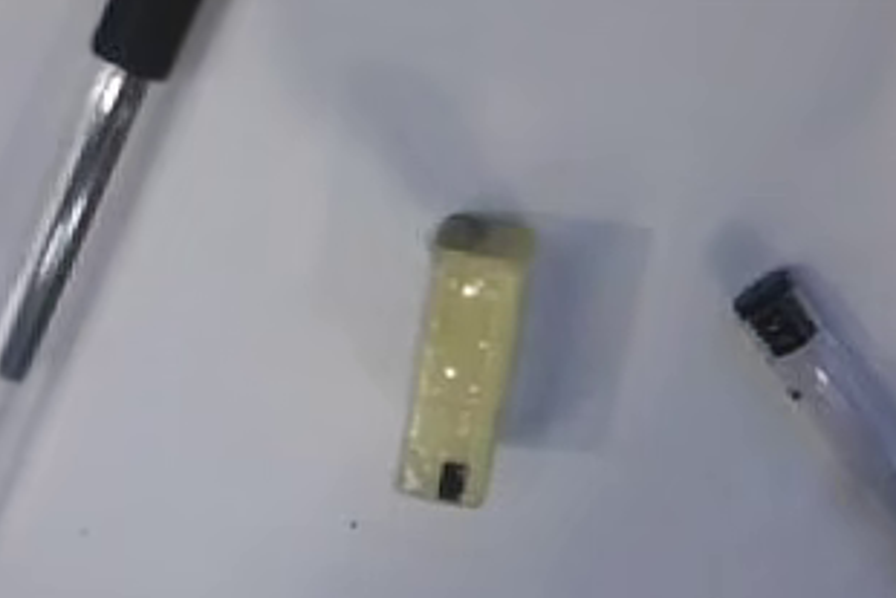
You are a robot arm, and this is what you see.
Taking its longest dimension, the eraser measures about 1.4 inches.
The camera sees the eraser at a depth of 6.7 inches.
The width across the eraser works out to 0.5 inches.
